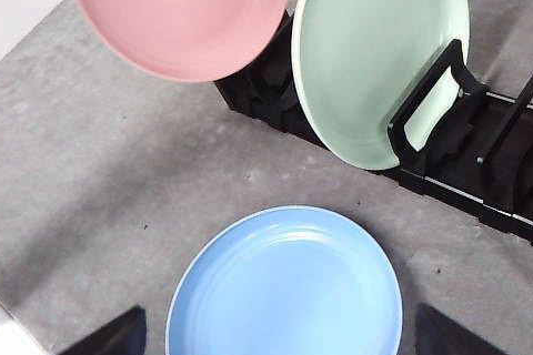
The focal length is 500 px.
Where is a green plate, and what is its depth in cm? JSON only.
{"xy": [382, 6], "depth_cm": 41.3}
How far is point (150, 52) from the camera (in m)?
0.425
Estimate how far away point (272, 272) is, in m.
0.443
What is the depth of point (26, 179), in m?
0.641
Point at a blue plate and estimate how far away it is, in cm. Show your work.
Pixel: (283, 325)
Edges: (167, 328), (400, 328)
Apparent size = 400 − 167 = 233 px
Physical size ≈ 19.2 cm
Depth = focal length × physical size / apparent size = 500 × 19.2 / 233 = 41.2 cm
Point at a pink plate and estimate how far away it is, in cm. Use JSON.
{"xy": [189, 8], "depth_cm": 42.6}
